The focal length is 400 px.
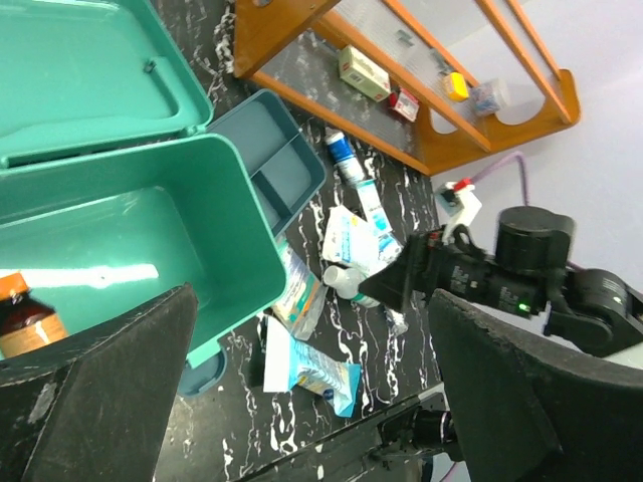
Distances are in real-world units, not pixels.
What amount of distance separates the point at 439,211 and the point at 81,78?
2.469 ft

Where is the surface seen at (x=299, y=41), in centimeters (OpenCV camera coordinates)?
(-2.4, -33.7, 65.3)

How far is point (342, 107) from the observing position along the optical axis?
69.9 cm

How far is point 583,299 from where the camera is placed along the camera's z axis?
0.380 m

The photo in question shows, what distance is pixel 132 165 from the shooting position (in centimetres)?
31.6

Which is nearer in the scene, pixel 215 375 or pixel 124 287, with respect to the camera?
pixel 215 375

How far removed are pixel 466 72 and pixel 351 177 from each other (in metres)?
0.319

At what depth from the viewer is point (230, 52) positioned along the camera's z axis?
540 millimetres

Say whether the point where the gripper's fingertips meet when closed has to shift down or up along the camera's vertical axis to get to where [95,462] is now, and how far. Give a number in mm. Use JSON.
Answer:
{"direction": "down", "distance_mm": 28}

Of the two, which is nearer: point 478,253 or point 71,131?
point 71,131

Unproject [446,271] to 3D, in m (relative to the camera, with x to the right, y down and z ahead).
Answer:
(0.154, 0.032, 0.457)

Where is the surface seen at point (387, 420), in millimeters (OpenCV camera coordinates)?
(114, 275, 610)

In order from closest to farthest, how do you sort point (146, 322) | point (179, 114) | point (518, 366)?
point (518, 366)
point (146, 322)
point (179, 114)

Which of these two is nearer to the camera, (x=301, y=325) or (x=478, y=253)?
(x=478, y=253)

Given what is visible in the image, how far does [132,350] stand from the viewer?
0.099 metres

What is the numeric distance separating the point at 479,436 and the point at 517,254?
341 millimetres

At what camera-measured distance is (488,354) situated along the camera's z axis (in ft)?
0.314

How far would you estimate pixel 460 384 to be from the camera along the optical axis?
11.4cm

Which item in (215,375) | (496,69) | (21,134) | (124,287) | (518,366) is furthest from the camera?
(496,69)

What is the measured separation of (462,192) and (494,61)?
547 millimetres

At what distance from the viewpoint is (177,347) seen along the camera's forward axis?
0.431 feet

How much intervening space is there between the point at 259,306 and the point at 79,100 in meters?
0.216

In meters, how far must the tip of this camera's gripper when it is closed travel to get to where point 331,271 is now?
0.414

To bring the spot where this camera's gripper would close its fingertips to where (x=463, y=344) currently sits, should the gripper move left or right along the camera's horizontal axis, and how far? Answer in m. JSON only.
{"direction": "right", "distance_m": 0.044}

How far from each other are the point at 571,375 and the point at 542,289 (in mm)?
394

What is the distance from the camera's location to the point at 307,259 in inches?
22.13

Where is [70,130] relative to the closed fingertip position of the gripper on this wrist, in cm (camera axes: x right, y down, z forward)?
(-16.7, -9.8, 12.1)
